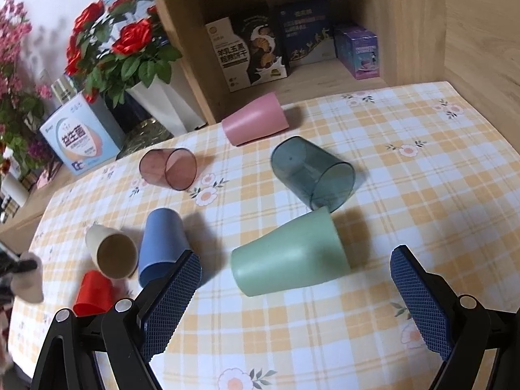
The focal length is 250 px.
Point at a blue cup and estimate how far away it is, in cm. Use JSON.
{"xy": [164, 242], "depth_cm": 24.8}
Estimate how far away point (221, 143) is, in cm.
46.5
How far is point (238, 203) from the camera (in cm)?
35.0
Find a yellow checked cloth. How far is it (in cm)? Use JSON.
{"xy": [332, 361], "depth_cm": 19.0}
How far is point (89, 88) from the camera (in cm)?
32.5
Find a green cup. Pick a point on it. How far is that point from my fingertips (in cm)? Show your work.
Where the fingertips would meet: at (295, 254), depth ≈ 12.9 cm
Green cup: at (302, 253), depth ≈ 20.8 cm
Ahead = object depth - fingertip depth = 20.8 - 12.9 = 7.9 cm
Right of the fingertips ≈ 0.7 cm
Down from the fingertips ≈ 2.1 cm
Total distance = √(ahead² + right² + down²) = √(7.9² + 0.7² + 2.1²) = 8.2 cm
